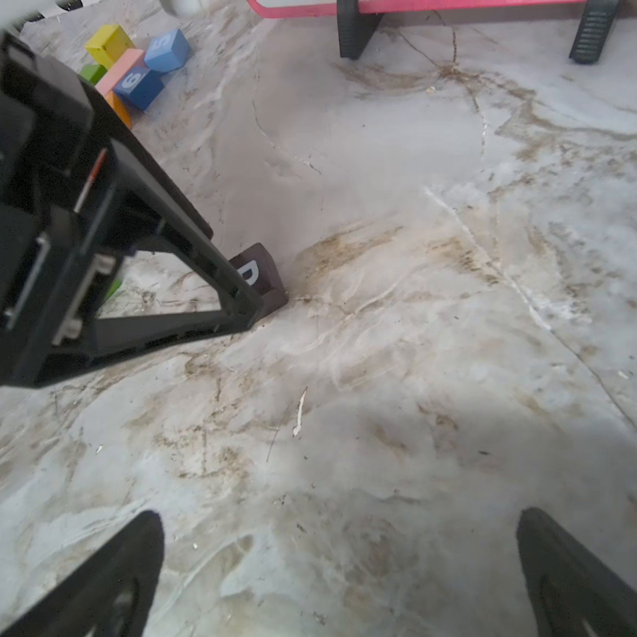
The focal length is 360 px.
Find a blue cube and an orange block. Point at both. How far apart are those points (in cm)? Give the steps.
Blue cube: pixel (167, 55), depth ≈ 31.0 cm
Orange block: pixel (131, 59), depth ≈ 32.5 cm
Difference across the image ≈ 4.0 cm
Depth difference = 32.5 − 31.0 = 1.5 cm
Straight-line distance = √(difference across the image² + depth difference²) = √(4.0² + 1.5²) = 4.3 cm
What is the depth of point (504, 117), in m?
0.183
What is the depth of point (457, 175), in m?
0.179
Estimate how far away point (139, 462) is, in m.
0.173
